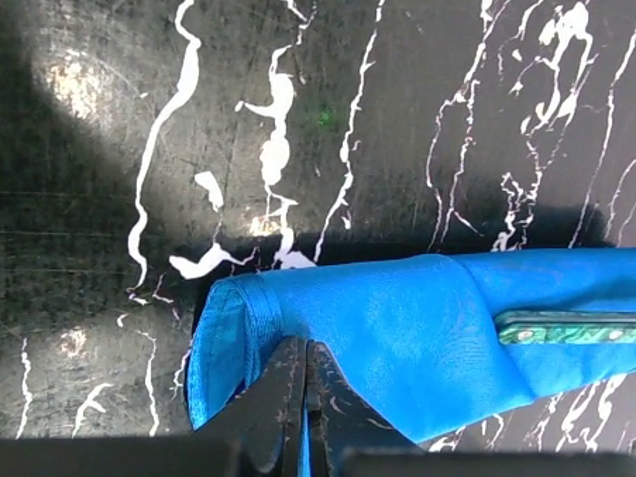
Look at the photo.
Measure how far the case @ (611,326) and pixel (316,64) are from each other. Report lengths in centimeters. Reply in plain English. As the crow flies, the case @ (611,326) to pixel (316,64) is 16.1cm.
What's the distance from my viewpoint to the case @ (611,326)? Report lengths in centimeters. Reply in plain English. The case @ (611,326) has a depth from the camera of 21.9cm.
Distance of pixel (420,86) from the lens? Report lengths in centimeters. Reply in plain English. Looking through the camera, pixel (420,86) is about 16.8cm away.
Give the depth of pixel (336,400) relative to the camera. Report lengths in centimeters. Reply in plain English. The z-distance from the camera to pixel (336,400) is 9.6cm.
